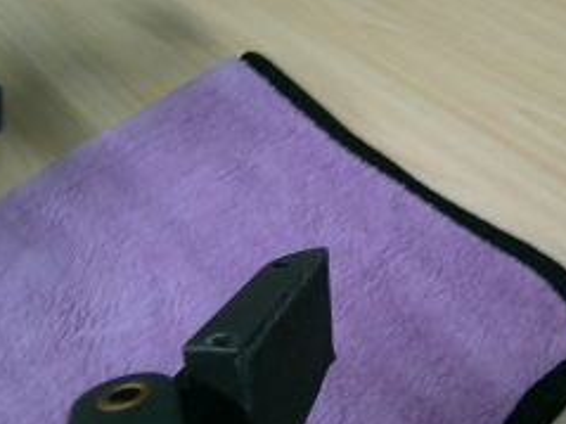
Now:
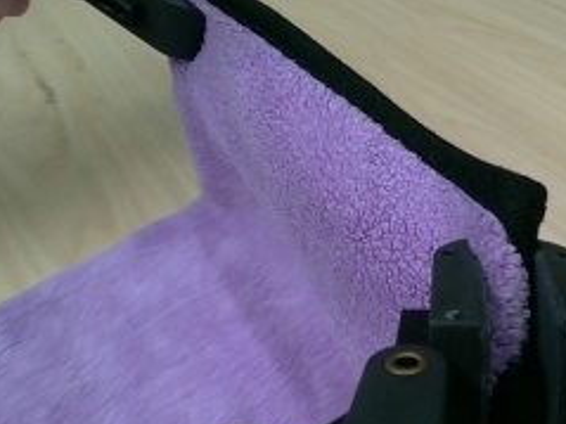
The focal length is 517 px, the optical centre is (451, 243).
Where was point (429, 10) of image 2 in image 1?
out of view
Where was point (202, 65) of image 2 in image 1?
moved
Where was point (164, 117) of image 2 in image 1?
[44, 37]
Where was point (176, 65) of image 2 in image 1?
moved
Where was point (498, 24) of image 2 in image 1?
out of view
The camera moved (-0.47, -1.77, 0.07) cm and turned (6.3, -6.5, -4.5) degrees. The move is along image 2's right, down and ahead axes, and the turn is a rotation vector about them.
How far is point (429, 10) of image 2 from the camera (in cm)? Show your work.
In image 1: out of view, so can't triangulate
Depth by eye: about 35.7 cm
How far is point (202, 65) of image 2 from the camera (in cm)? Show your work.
In image 1: it moved, so can't triangulate
Depth by eye: about 17.6 cm
